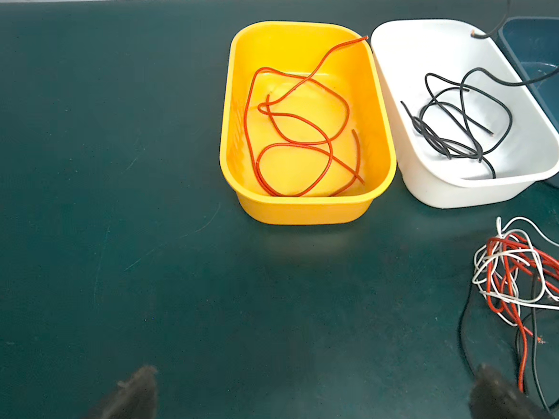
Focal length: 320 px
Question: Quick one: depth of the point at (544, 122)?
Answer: 31.6 centimeters.

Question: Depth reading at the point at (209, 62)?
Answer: 45.9 centimeters.

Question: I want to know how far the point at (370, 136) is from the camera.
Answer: 35.1 centimeters.

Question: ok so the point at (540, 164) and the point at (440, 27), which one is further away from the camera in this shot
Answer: The point at (440, 27).

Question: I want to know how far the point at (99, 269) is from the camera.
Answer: 31.5 centimeters.

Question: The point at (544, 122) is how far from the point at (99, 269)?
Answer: 47.2 centimeters.

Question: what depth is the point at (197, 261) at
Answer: 31.7 centimeters.

